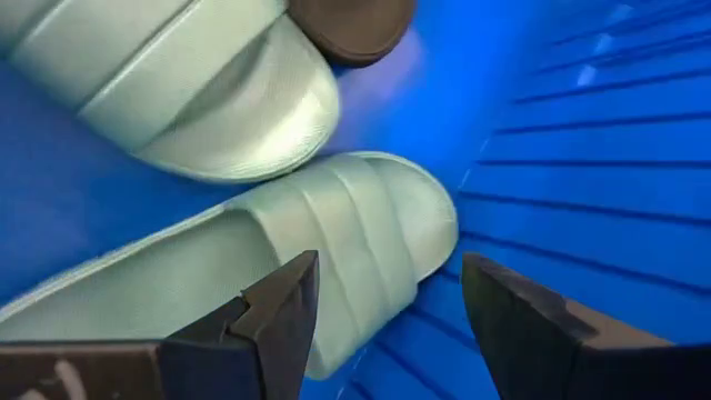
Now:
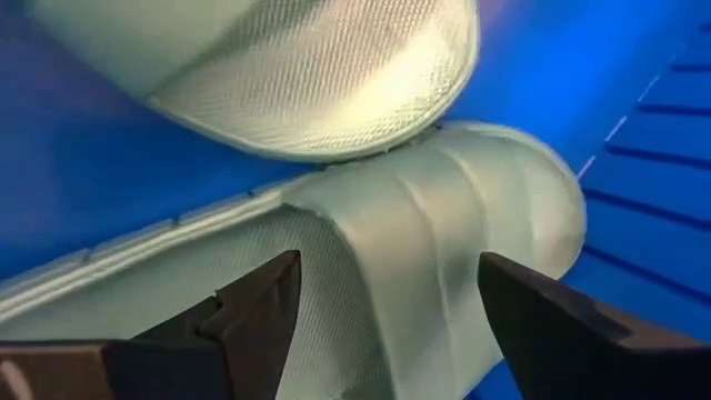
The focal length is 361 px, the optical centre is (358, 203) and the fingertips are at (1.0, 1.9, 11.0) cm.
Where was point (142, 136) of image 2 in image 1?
[138, 179]
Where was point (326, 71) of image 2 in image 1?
[247, 126]
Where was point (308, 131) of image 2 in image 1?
[238, 164]
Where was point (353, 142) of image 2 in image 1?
[267, 168]
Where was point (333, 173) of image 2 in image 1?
[257, 189]
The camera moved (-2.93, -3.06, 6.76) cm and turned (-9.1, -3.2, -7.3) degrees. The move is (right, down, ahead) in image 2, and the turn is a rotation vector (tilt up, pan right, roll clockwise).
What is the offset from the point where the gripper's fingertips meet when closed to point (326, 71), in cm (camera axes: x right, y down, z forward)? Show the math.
Same point in image 1: (247, 126)
Lens distortion: small
With the camera's turn undone = (247, 126) rotated by (9.1, 3.2, 7.3) degrees = (278, 52)
Parallax in x = 278 − 326 = -48 px
Pixels from centre = 278 − 358 = -80 px
Depth = (focal length × move right − pixels from centre × move ahead) / parallax = (361 × (-2.93) − (-80) × 6.76) / (-48) = (-1057.73 − (-540.8)) / (-48) = -516.93 / (-48) = 10.8 cm
Right of the camera = (x − centre x) × depth / focal length = (326 − 358) × 10.8 / 361 = -1.0 cm
Down from the camera = (y − centre y) × depth / focal length = (71 − 203) × 10.8 / 361 = -3.9 cm
From the fingertips = (right, down, depth) − fingertips = (-1.0, -3.9, 10.8) − (1.0, 1.9, 11.0) = (-2.0, -5.8, -0.2) cm
Would closing now pinch that exact spot? no
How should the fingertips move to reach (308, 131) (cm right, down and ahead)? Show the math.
Same point in image 1: (238, 164)
Lens distortion: small
With the camera's turn undone = (238, 164) rotated by (9.1, 3.2, 7.3) degrees = (266, 92)
Parallax in x = 266 − 308 = -42 px
Pixels from centre = 266 − 358 = -92 px
Depth = (focal length × move right − pixels from centre × move ahead) / parallax = (361 × (-2.93) − (-92) × 6.76) / (-42) = (-1057.73 − (-621.92)) / (-42) = -435.81 / (-42) = 10.4 cm
Right of the camera = (x − centre x) × depth / focal length = (308 − 358) × 10.4 / 361 = -1.4 cm
Down from the camera = (y − centre y) × depth / focal length = (131 − 203) × 10.4 / 361 = -2.1 cm
From the fingertips = (right, down, depth) − fingertips = (-1.4, -2.1, 10.4) − (1.0, 1.9, 11.0) = (-2.4, -4.0, -0.6) cm
Would closing now pinch that exact spot? no
